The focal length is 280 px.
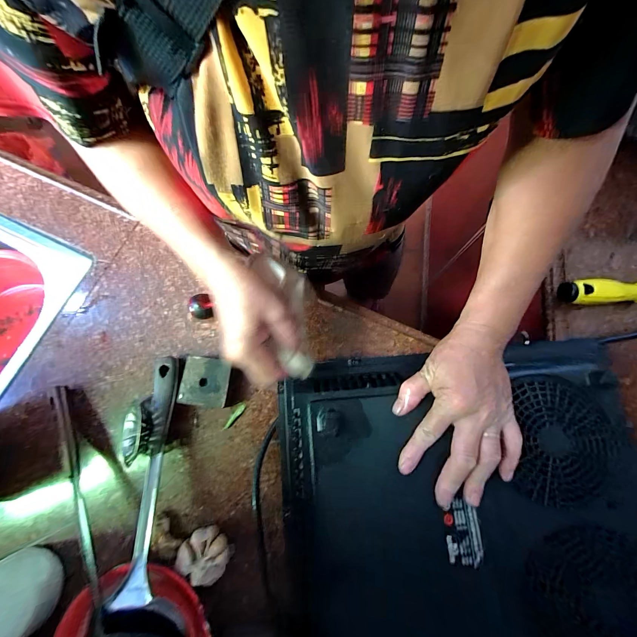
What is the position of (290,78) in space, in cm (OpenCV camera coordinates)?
(-1.6, -13.3, 15.7)

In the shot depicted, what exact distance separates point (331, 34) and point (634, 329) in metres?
0.505

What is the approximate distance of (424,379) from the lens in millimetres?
276

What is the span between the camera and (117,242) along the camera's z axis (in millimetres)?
438

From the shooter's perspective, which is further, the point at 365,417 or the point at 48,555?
the point at 48,555

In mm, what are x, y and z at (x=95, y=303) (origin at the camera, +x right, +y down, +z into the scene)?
(-322, -21, 412)

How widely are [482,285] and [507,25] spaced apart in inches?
7.35

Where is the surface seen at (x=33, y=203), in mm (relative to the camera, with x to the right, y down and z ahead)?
(-466, -187, 464)

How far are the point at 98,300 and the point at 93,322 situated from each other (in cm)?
3.2

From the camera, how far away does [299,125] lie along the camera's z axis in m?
0.177

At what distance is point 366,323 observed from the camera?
1.290ft

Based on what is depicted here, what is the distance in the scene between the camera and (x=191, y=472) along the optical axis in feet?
1.157

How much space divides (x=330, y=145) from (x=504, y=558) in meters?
0.384

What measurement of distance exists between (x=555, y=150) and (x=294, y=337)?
0.274 meters

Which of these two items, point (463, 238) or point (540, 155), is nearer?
point (540, 155)

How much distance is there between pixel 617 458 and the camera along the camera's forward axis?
0.276m

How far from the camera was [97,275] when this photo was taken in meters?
0.425

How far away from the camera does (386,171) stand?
0.708 feet

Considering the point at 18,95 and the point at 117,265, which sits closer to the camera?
the point at 18,95

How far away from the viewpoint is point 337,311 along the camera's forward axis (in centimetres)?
39.8

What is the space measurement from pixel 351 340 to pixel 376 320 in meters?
0.045

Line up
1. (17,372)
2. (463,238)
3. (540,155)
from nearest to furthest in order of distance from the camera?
(540,155) → (17,372) → (463,238)

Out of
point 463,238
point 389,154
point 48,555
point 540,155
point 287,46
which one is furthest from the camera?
point 463,238
